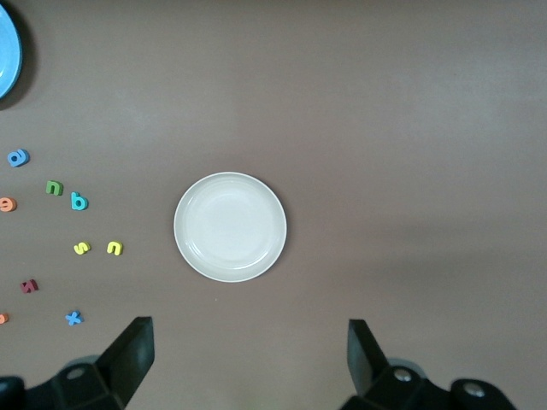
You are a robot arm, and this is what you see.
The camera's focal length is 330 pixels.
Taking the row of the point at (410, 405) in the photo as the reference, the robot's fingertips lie above it.
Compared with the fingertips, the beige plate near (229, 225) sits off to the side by 7 cm to the left.
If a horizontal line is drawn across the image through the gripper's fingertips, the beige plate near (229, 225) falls above it.
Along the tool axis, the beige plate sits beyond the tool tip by 44 cm.
